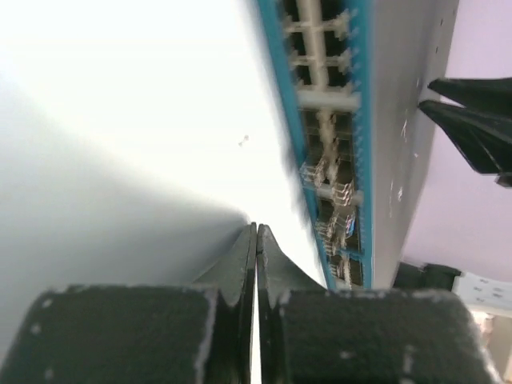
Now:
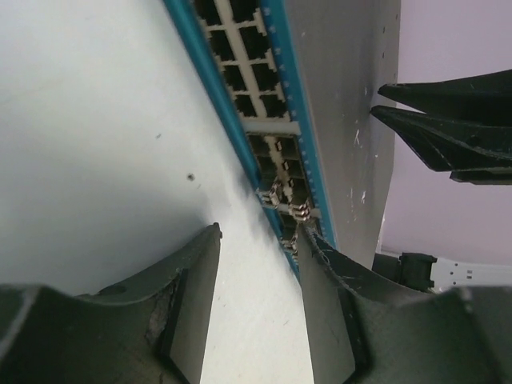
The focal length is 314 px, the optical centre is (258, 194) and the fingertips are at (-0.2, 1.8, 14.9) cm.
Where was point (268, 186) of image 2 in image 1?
[315, 161]
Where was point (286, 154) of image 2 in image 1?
[339, 128]
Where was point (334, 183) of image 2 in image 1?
[381, 168]
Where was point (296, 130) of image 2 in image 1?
[354, 104]
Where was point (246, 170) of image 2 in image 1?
[293, 145]
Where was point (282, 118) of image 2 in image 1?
[343, 87]
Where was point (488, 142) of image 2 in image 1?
out of view
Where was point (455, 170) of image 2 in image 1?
[504, 173]
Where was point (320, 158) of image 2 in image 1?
[373, 137]
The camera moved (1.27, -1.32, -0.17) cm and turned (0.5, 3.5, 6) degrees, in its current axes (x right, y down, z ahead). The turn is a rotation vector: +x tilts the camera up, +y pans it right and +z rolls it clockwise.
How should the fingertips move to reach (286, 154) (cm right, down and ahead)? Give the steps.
In image 1: (339, 128)
Lens distortion: small
Corrected for the turn = (339, 128) rotated by (-0.5, -3.5, -6) degrees = (312, 125)
Shift in y = 125 - 154 = -29 px
Pixels from centre = 125 - 194 = -69 px
Depth = (focal length * move down - pixels from centre * move ahead) / shift = (314 * (-1.32) - (-69) * (-0.17)) / (-29) = (-414.48 - 11.73) / (-29) = -426.21 / (-29) = 14.7 cm
Right of the camera = (x - centre x) * depth / focal length = (286 - 258) * 14.7 / 314 = 1.3 cm
Down from the camera = (y - centre y) * depth / focal length = (154 - 194) * 14.7 / 314 = -1.9 cm
From the fingertips = (right, down, depth) - fingertips = (1.3, -1.9, 14.7) - (-0.2, 1.8, 14.9) = (1.5, -3.7, -0.2) cm
Between the fingers? no
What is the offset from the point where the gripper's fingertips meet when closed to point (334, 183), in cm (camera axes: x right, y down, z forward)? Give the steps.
In image 1: (381, 168)
Lens distortion: small
Corrected for the turn = (381, 168) rotated by (-0.5, -3.5, -6) degrees = (356, 160)
Shift in y = 160 - 183 = -23 px
Pixels from centre = 160 - 194 = -34 px
Depth = (focal length * move down - pixels from centre * move ahead) / shift = (314 * (-1.32) - (-34) * (-0.17)) / (-23) = (-414.48 - 5.78) / (-23) = -420.26 / (-23) = 18.3 cm
Right of the camera = (x - centre x) * depth / focal length = (334 - 258) * 18.3 / 314 = 4.4 cm
Down from the camera = (y - centre y) * depth / focal length = (183 - 194) * 18.3 / 314 = -0.6 cm
From the fingertips = (right, down, depth) - fingertips = (4.4, -0.6, 18.3) - (-0.2, 1.8, 14.9) = (4.6, -2.4, 3.4) cm
Between the fingers? no
